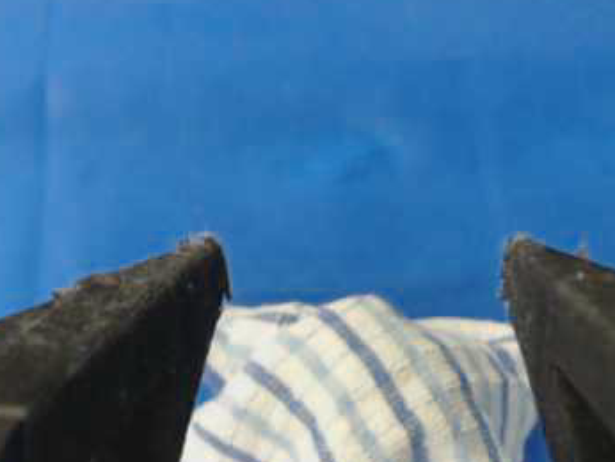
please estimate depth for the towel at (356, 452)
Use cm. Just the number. 33.8
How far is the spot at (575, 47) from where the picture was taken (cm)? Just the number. 52.4
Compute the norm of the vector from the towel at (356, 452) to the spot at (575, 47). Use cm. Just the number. 26.3
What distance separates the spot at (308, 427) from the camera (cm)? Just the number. 34.6
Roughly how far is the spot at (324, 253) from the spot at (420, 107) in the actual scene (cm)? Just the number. 8.7
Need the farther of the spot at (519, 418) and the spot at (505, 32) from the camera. spot at (505, 32)
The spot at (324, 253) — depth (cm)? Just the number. 46.3
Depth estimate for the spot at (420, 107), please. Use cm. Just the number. 50.6
